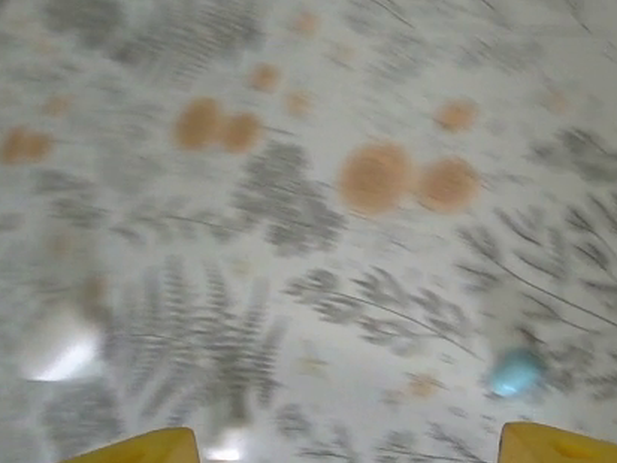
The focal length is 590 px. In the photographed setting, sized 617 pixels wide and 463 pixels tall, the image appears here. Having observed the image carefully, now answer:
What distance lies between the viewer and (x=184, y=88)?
0.419m

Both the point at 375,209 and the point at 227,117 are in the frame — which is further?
the point at 227,117

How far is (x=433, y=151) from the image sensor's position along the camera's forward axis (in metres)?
0.298

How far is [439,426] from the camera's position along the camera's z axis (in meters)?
0.256

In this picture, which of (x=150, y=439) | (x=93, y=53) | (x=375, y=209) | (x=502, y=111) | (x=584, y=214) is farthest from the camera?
(x=93, y=53)

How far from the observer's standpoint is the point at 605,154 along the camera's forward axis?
0.825ft

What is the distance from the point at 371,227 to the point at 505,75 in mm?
103

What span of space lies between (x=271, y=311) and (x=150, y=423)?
3.98 inches

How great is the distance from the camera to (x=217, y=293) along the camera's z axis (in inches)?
13.64

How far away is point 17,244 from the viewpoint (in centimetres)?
47.0

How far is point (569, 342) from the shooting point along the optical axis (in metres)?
0.237

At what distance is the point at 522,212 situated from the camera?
0.867 ft

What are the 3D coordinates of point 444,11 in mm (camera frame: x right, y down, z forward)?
(76, -123, 321)

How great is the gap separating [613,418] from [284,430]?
6.05 inches

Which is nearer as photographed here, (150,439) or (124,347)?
(150,439)

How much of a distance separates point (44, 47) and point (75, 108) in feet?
0.340

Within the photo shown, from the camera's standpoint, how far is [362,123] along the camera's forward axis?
328 millimetres

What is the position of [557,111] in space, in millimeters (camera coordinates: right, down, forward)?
(118, -57, 269)

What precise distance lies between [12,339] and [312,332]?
0.256m

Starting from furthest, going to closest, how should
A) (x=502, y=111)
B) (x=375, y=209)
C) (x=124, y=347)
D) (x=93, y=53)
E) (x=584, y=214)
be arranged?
(x=93, y=53) → (x=124, y=347) → (x=375, y=209) → (x=502, y=111) → (x=584, y=214)

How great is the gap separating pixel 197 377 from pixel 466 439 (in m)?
0.158

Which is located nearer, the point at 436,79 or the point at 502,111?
the point at 502,111

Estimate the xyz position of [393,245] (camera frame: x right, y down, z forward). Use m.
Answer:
(0.043, 0.007, 0.294)
